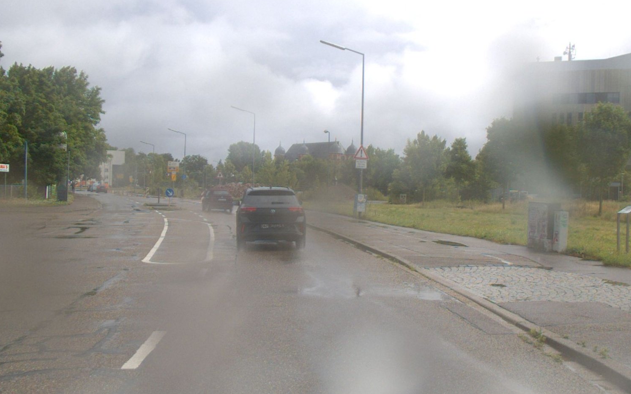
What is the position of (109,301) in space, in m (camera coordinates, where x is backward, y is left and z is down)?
(-9.24, 2.78, 1.35)

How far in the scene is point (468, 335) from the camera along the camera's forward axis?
23.7 feet

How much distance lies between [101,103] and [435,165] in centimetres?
3840

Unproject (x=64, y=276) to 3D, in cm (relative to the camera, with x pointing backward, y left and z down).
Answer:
(-1200, 440, 134)

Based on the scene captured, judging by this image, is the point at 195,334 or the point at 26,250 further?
the point at 26,250

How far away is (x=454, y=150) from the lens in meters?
74.2

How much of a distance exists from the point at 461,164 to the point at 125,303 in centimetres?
6583

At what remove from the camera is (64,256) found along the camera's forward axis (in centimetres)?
1566

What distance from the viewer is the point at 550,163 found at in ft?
229

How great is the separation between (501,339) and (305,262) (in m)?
7.68

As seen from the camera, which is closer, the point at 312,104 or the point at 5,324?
the point at 5,324

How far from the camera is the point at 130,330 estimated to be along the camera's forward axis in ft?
24.7

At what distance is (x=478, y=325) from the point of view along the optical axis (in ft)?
25.6

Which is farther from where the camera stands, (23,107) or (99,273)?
(23,107)

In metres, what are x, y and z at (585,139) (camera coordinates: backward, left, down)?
(-39.59, -15.75, -3.21)

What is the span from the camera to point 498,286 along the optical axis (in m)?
10.5

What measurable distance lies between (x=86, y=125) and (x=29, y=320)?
64079 millimetres

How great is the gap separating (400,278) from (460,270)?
4.40 feet

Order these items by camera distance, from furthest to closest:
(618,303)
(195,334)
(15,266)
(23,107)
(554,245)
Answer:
(23,107) > (554,245) > (15,266) > (618,303) > (195,334)

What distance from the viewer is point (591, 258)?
14.2 metres

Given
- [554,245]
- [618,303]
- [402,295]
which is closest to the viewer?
[618,303]

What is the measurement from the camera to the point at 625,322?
7322mm

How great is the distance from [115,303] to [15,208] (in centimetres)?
3540
